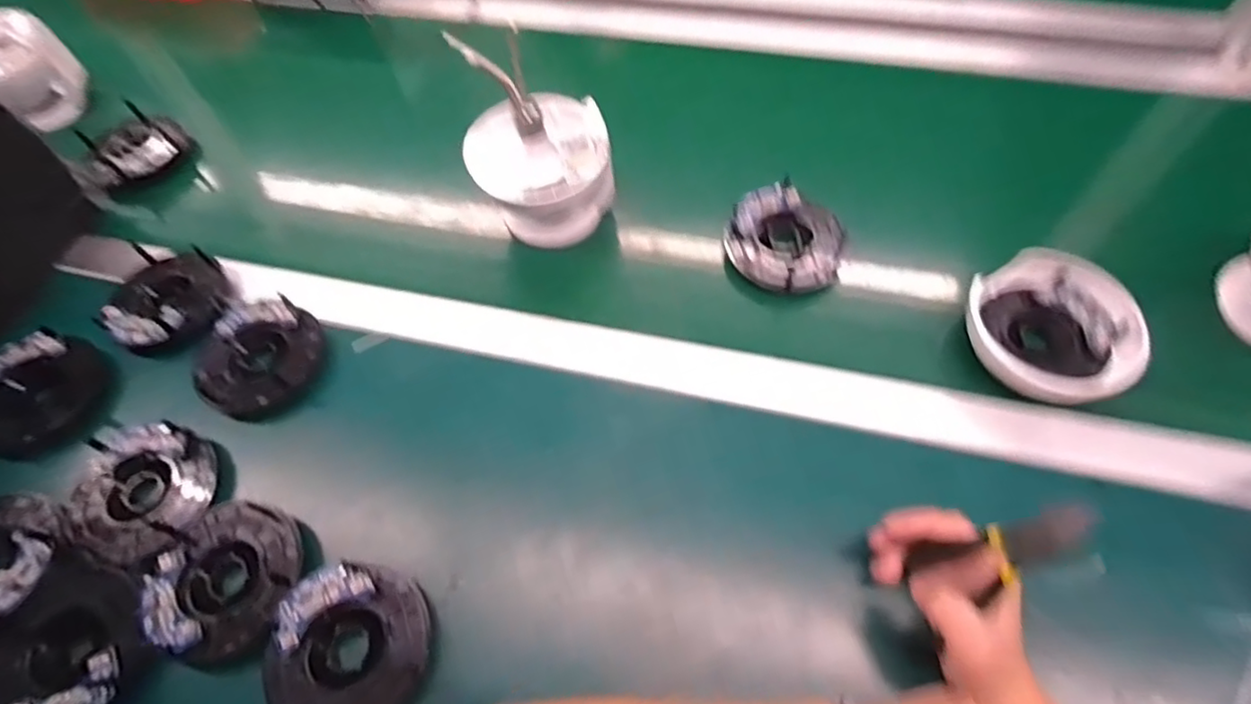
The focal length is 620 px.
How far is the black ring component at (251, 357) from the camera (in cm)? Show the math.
Edges: (298, 307), (224, 414)
Physical size: about 10.9 cm
Size in the image = sqrt((298 - 224)^2 + (414 - 307)^2) = 130 px
Depth = focal length * physical size / size in the image = 620 * 10.9 / 130 = 52.0 cm
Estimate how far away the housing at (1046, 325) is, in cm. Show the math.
Edges: (965, 325), (1147, 326)
Physical size: about 13.9 cm
Size in the image = sqrt((1147 - 965)^2 + (326 - 325)^2) = 182 px
Depth = focal length * physical size / size in the image = 620 * 13.9 / 182 = 47.4 cm
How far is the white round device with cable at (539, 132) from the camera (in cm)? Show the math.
Edges: (514, 38), (550, 248)
Physical size: about 19.5 cm
Size in the image = sqrt((550 - 514)^2 + (248 - 38)^2) = 213 px
Depth = focal length * physical size / size in the image = 620 * 19.5 / 213 = 56.8 cm
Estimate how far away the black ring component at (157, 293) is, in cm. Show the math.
Edges: (108, 298), (234, 298)
Physical size: about 11.2 cm
Size in the image = 234 - 108 = 126 px
Depth = focal length * physical size / size in the image = 620 * 11.2 / 126 = 55.1 cm
